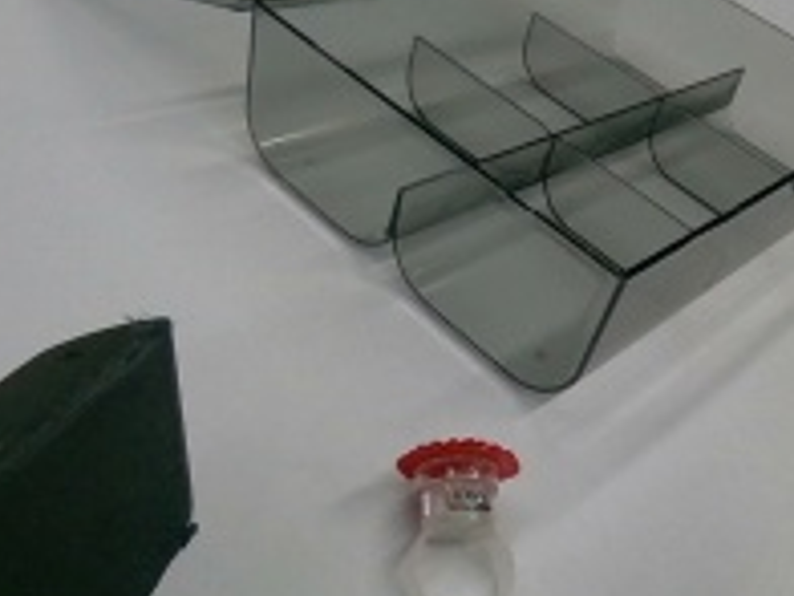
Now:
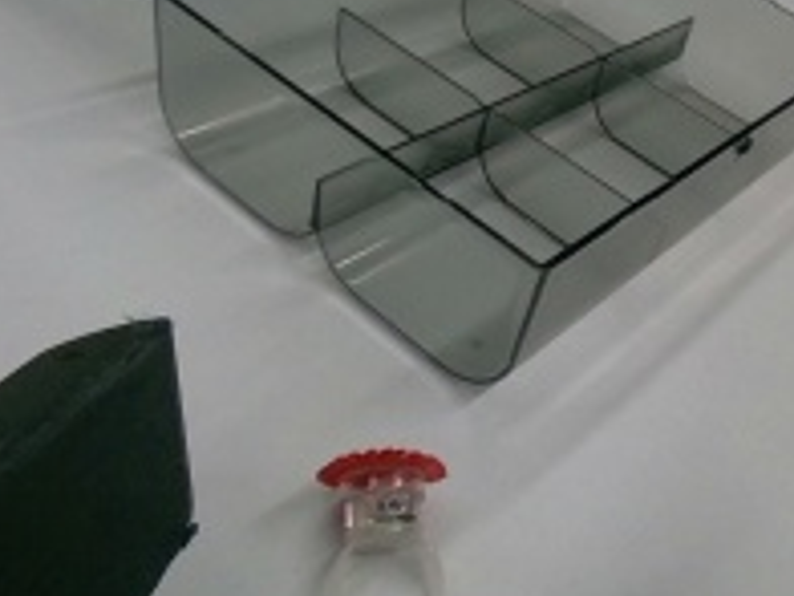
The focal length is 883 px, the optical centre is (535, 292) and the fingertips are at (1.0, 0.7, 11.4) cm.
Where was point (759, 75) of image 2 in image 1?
out of view
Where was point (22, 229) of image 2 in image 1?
[110, 222]
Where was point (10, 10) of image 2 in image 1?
[103, 22]
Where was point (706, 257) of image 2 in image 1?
[757, 291]
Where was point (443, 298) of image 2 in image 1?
[512, 308]
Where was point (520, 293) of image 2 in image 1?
[596, 302]
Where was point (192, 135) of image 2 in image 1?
[275, 144]
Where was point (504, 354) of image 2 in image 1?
[572, 363]
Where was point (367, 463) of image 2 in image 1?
[448, 453]
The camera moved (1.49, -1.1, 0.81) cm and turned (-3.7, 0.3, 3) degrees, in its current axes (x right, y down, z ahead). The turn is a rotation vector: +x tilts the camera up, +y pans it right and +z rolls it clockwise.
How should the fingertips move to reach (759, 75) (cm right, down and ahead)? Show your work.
Same point in image 1: out of view, so can't triangulate
Estimated depth ≈ 32.0 cm
Right of the camera = (x - centre x) · depth / focal length = (759 - 535) · 32.0 / 883 = 8.1 cm
Down from the camera = (y - centre y) · depth / focal length = (75 - 292) · 32.0 / 883 = -7.9 cm
Offset = (right, down, depth) - fingertips = (8.1, -7.9, 32.0) - (1.0, 0.7, 11.4) = (7.1, -8.6, 20.6) cm
Between the fingers? no
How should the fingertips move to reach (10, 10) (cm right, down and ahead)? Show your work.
Same point in image 1: (103, 22)
Lens distortion: small
Corrected for the turn = (103, 22) rotated by (3.7, -0.3, -3) degrees = (72, -19)
Parallax in x = 72 - 10 = 62 px
Pixels from centre = 72 - 535 = -463 px
Depth = (focal length · move right - pixels from centre · move ahead) / parallax = (883 · 1.49 - (-463) · 0.81) / 62 = (1315.67 - (-375.03)) / 62 = 1690.7 / 62 = 27.3 cm
Right of the camera ≈ -16.4 cm
Down from the camera ≈ -8.9 cm
Offset = (right, down, depth) - fingertips = (-16.4, -8.9, 27.3) - (1.0, 0.7, 11.4) = (-17.4, -9.6, 15.9) cm
Between the fingers? no
